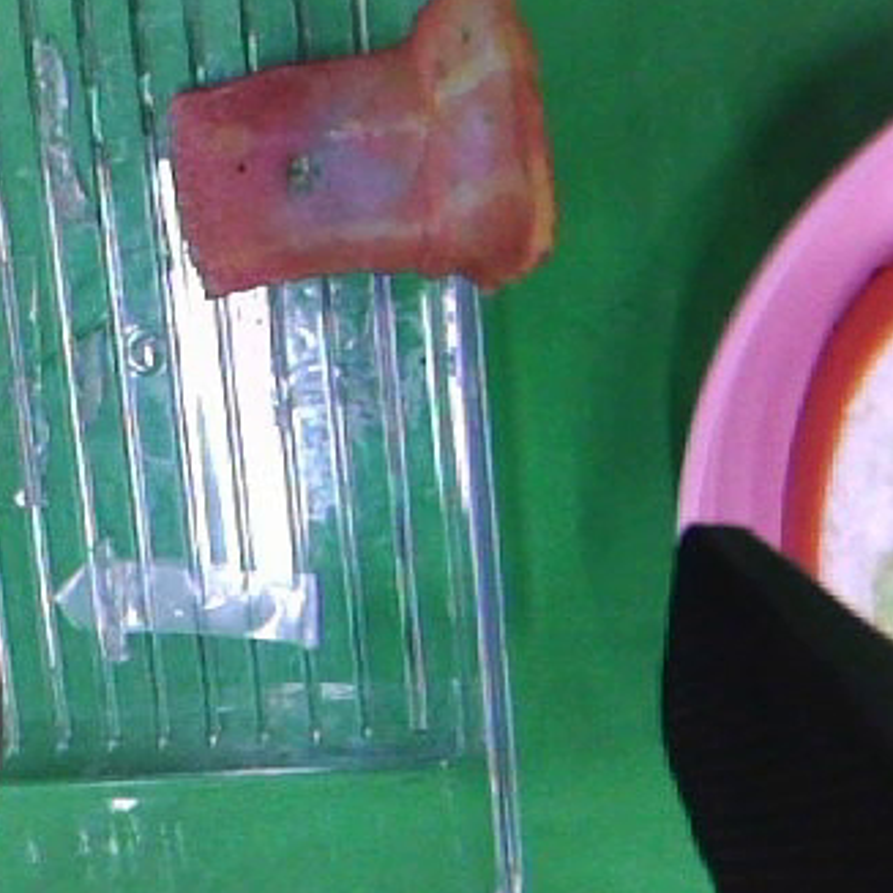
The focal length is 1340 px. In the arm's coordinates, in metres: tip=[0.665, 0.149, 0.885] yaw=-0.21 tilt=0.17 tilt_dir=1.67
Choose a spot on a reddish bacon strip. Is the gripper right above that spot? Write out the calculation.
Reddish bacon strip: pixel (400, 157)
Spot straight below the gripper: (349, 280)
Offset right in the image ≈ 0.009 m
Offset up in the image ≈ 0.025 m
Image right, in the arm's axes = (cos(yaw), sin(yaw)) = (cos(-0.21), sin(-0.21)) = (0.978, -0.208)
Image up, in the arm's axes = (-sin(yaw), cos(yaw)) = (0.208, 0.978)
Move = offset right × image right + offset up × image up = 0.009 × (0.978, -0.208) + 0.025 × (0.208, 0.978) = (0.014, 0.023) m
Goal = tip + move = (0.665, 0.149) + (0.014, 0.023) = (0.679, 0.172) m
Distance to move = √(0.014² + 0.023²) = 0.027 m
Lined up (within 0.02 m)? 0.027 ≥ 0.02, so no
